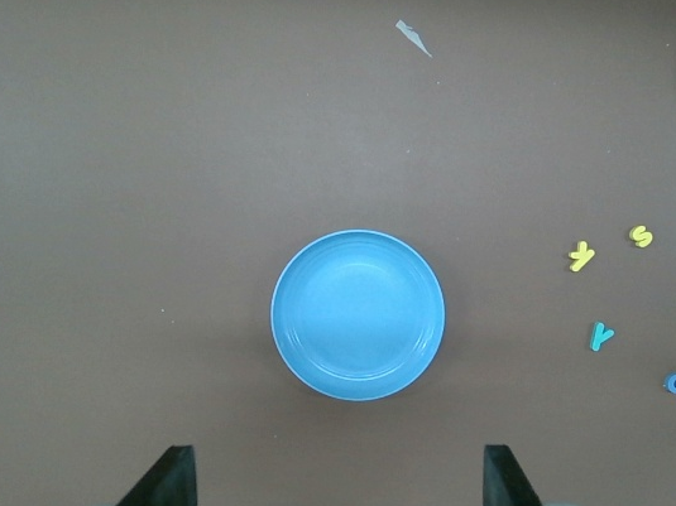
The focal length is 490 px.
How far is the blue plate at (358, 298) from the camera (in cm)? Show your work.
Real size ≈ 19.5 cm
Edge pixels: (272, 315), (444, 315)
Size in pixels = 444 - 272 = 172 px
Distance = focal length * real size / size in pixels = 490 * 19.5 / 172 = 55.6 cm
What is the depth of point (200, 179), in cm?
56.3
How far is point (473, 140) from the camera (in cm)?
56.6
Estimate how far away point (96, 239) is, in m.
0.566
